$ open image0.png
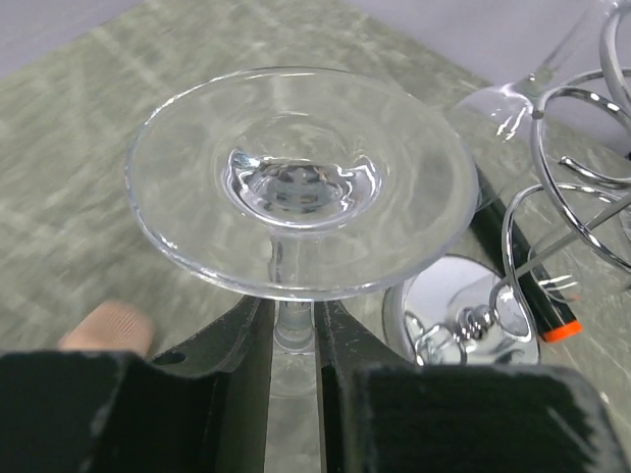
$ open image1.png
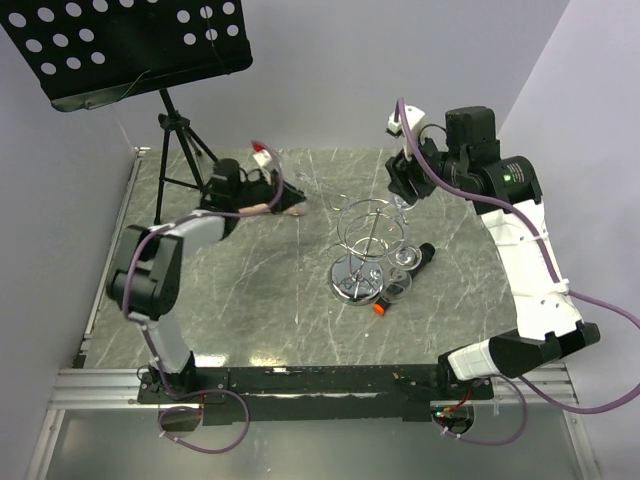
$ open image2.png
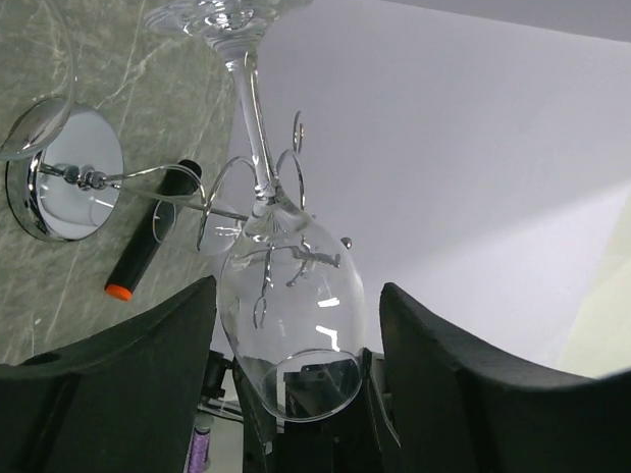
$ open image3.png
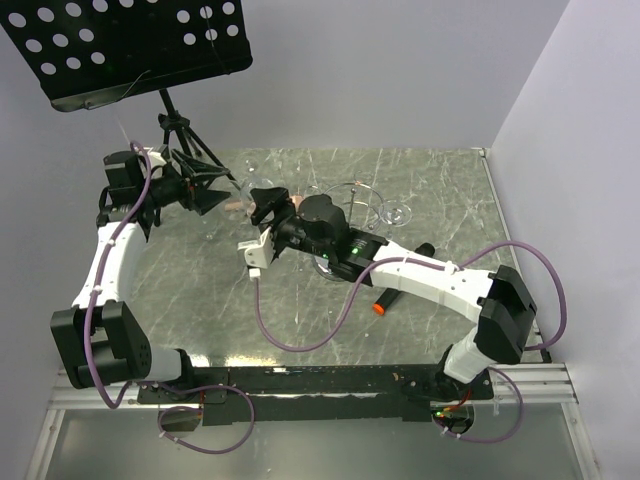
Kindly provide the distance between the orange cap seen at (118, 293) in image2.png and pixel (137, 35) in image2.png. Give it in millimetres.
329 millimeters

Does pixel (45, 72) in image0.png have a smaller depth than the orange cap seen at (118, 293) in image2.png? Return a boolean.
True

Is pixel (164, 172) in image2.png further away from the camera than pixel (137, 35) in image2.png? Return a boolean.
True

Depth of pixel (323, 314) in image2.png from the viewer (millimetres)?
185 millimeters

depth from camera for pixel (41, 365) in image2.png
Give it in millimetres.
68 millimeters

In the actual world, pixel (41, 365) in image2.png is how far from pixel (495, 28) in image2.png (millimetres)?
966 millimeters

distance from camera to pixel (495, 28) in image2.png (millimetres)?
815 millimeters

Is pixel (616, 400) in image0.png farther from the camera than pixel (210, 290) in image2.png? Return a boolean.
True

